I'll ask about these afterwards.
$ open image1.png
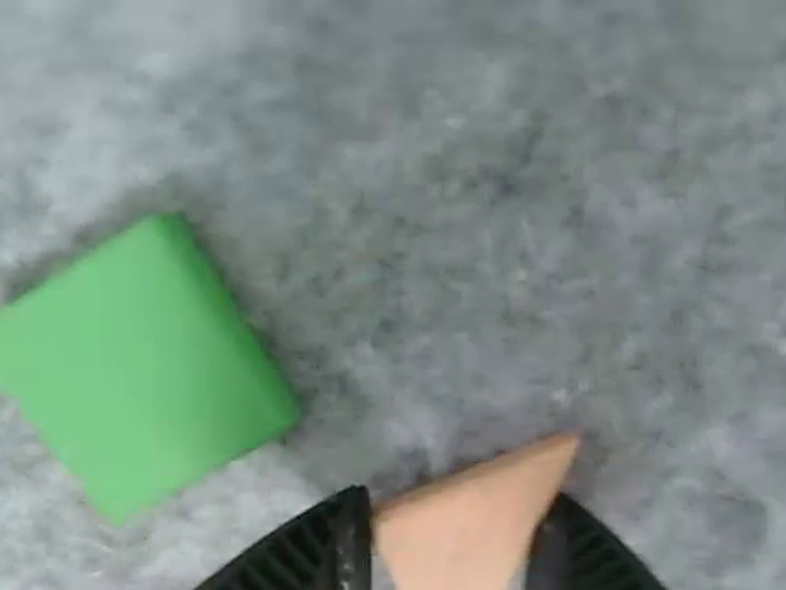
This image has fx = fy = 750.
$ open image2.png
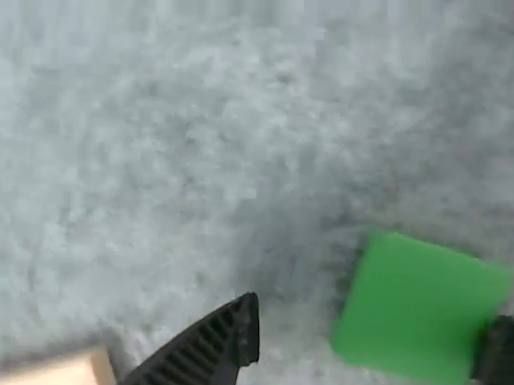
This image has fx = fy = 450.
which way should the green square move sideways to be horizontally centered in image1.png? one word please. Right
